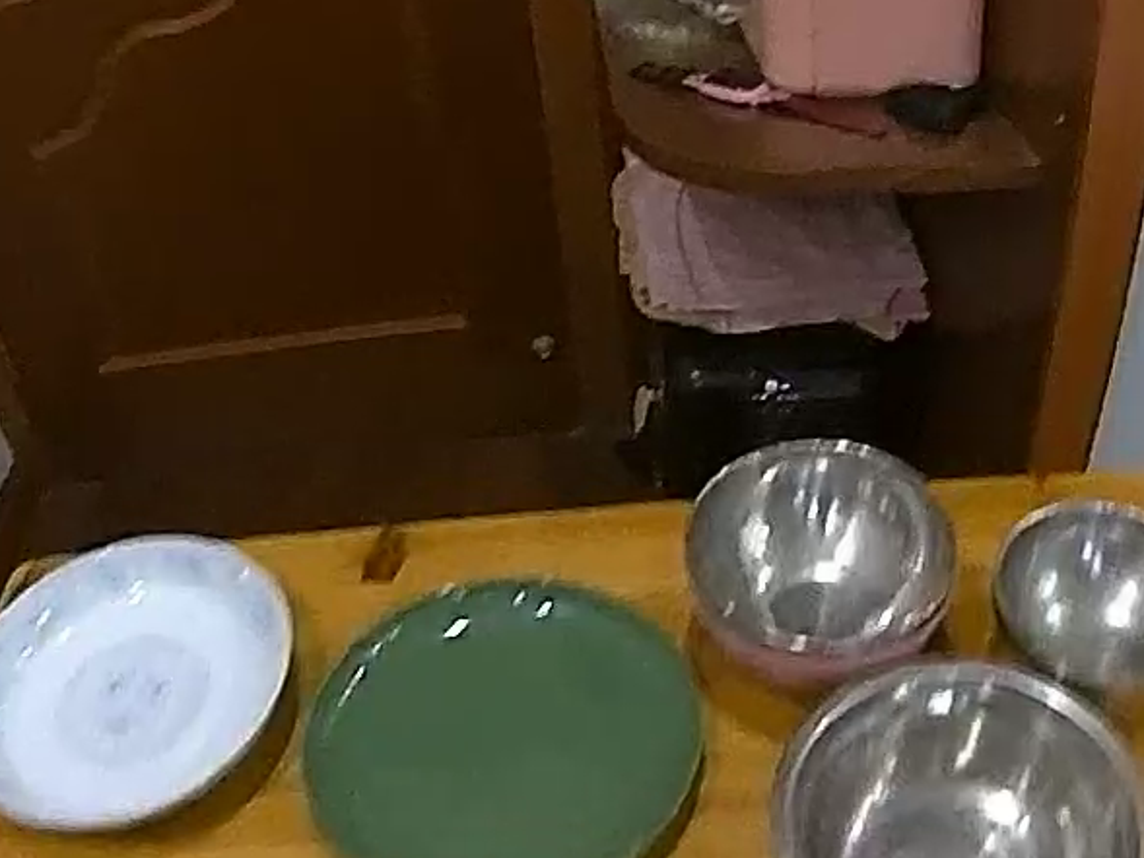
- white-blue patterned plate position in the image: column 119, row 680
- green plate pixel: column 502, row 740
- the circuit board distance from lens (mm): not in the image
